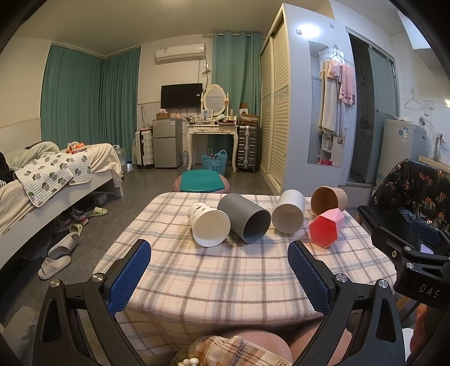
Prompt: Does the pink faceted cup seen at [326, 228] fall inside the left half of the frame?
Response: no

Prompt: If the round stool seen at [202, 182] and the white printed cup seen at [209, 223] were slid sideways until both sat on one line of sight from the camera, which would be hidden behind the other, the round stool seen at [202, 182] or the white printed cup seen at [209, 223]?
Response: the round stool

Prompt: If the camera focused exactly on the plain white cup seen at [289, 210], would the round stool seen at [202, 182] be blurred because it lies behind the focus or in front of the focus?
Response: behind the focus

Prompt: To guide a person at the camera from the grey cup seen at [245, 220] to the pink faceted cup seen at [326, 228], do I say go left or right?
Response: right

